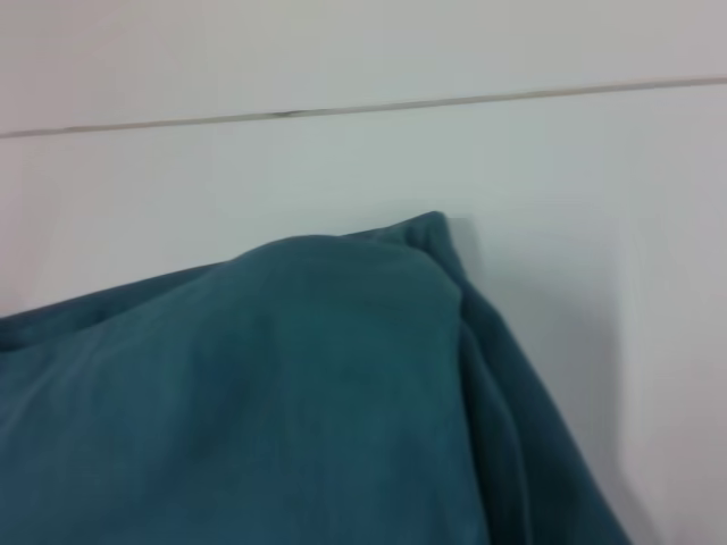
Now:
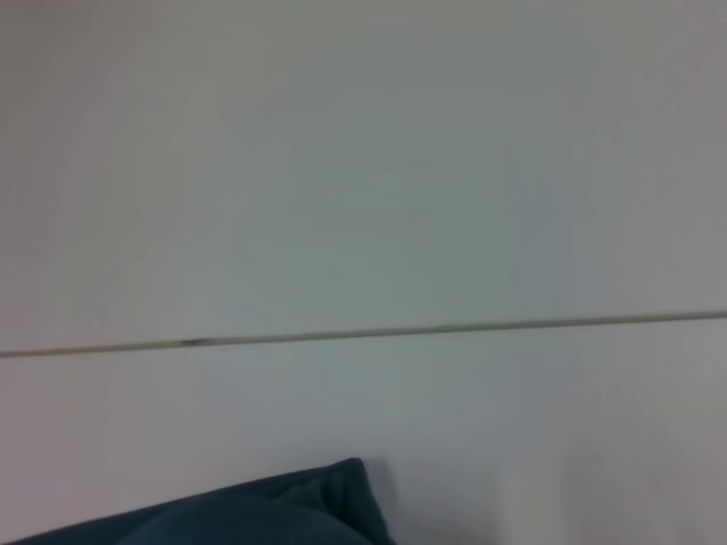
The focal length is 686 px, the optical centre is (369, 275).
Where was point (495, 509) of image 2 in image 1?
[573, 264]
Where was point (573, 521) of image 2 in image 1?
[651, 275]
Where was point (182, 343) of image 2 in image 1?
[274, 119]
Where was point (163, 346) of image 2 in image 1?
[256, 122]
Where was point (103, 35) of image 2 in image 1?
out of view
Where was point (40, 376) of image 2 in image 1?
[148, 150]
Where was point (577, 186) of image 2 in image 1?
out of view
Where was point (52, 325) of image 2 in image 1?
[156, 104]
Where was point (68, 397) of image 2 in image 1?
[174, 168]
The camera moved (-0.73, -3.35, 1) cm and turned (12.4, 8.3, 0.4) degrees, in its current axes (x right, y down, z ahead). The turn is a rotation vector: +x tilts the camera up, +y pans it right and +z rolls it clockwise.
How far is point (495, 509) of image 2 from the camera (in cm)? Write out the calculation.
Same point in image 1: (573, 264)
Lens distortion: small
Corrected for the turn = (573, 264) rotated by (-12.4, -8.3, -0.4) degrees = (472, 411)
Shift in y = 411 - 509 = -98 px
Pixels from centre = 411 - 275 = 136 px
Depth = (focal length · move down - pixels from centre · move ahead) / shift = (686 · (-3.35) - 136 · 1) / (-98) = (-2298.1 - 136) / (-98) = -2434.1 / (-98) = 24.8 cm
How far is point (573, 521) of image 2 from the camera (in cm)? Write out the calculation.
Same point in image 1: (651, 275)
Lens distortion: small
Corrected for the turn = (651, 275) rotated by (-12.4, -8.3, -0.4) degrees = (546, 421)
Shift in y = 421 - 521 = -100 px
Pixels from centre = 421 - 275 = 146 px
Depth = (focal length · move down - pixels from centre · move ahead) / shift = (686 · (-3.35) - 146 · 1) / (-100) = (-2298.1 - 146) / (-100) = -2444.1 / (-100) = 24.4 cm
